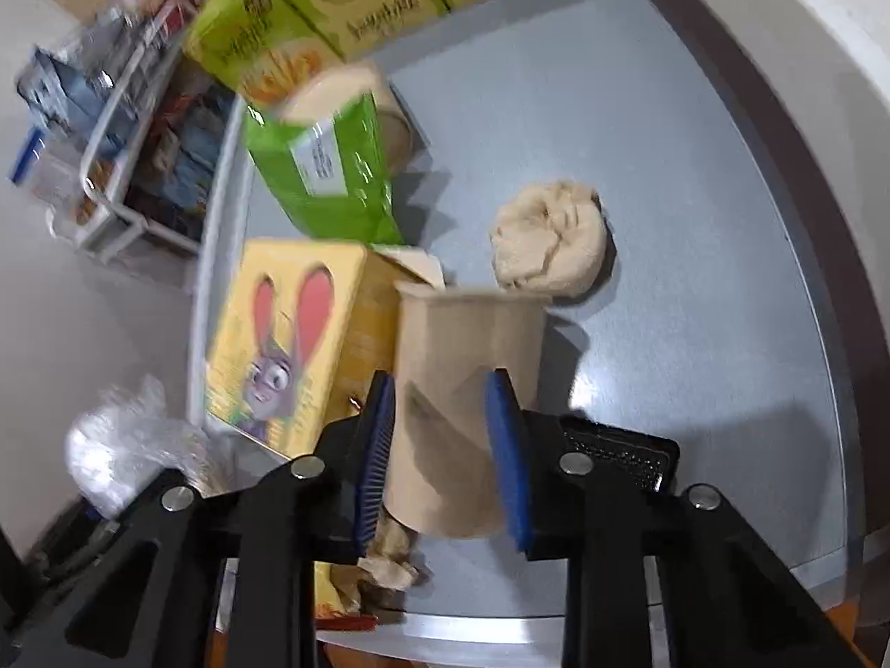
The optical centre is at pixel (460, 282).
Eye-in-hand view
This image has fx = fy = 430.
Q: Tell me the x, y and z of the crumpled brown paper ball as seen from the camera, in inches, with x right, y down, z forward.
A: (1.7, -0.6, 6.8)
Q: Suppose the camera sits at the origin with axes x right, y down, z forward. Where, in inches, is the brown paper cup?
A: (0.3, 1.1, 5.4)
